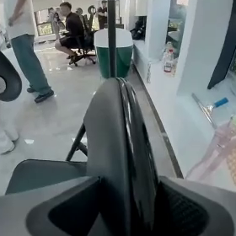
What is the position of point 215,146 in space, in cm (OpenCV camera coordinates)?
(41.8, 12.4, 45.8)

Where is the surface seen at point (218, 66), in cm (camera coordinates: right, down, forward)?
(64.7, -33.0, 65.1)

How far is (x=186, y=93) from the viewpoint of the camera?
0.790 metres

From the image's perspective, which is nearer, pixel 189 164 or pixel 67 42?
pixel 189 164

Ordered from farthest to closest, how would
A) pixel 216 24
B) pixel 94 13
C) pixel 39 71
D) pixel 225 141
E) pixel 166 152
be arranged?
pixel 94 13 → pixel 39 71 → pixel 166 152 → pixel 216 24 → pixel 225 141

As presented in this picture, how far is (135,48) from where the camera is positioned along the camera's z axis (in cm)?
205.2

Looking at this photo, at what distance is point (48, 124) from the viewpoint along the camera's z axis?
4.086 feet

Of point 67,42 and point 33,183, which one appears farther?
point 67,42

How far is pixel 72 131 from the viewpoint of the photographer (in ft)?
3.851

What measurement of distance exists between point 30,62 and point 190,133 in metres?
1.685

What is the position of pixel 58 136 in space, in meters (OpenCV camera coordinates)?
(-0.553, 0.177, 1.125)

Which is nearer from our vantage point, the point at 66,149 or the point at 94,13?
the point at 66,149

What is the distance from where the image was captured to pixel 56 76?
213.2 cm

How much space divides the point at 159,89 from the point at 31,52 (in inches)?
56.49

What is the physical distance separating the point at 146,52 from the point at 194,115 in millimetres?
1178

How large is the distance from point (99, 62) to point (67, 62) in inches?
49.68

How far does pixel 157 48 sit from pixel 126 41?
622 mm

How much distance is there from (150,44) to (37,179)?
160.9 cm

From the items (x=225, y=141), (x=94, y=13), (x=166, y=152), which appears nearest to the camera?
(x=225, y=141)

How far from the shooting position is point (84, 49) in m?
2.415

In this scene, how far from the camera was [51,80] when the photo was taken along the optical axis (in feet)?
6.611

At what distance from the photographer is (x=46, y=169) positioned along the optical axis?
473 millimetres

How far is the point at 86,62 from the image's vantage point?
256.1cm
